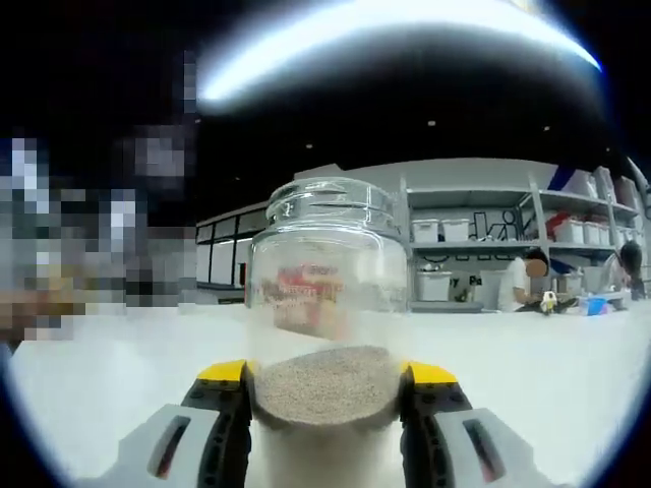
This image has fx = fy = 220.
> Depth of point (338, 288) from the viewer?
2.7 in
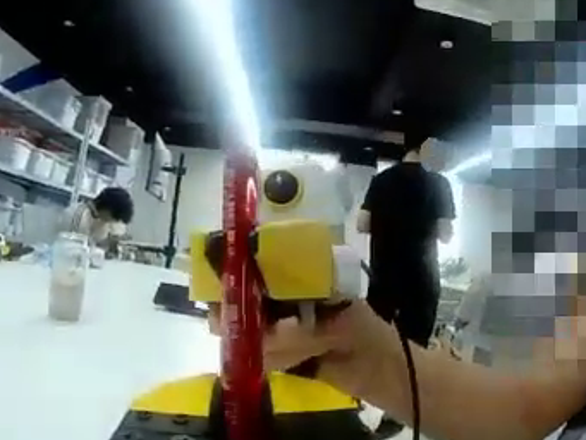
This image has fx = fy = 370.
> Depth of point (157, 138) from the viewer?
80.0 in
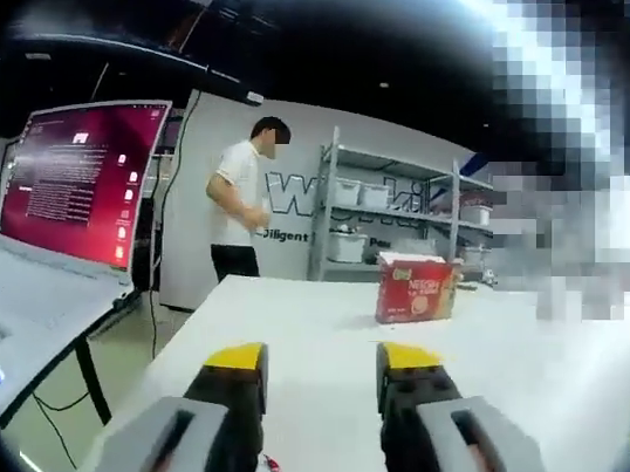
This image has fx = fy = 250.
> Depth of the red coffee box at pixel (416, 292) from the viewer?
23.6 in
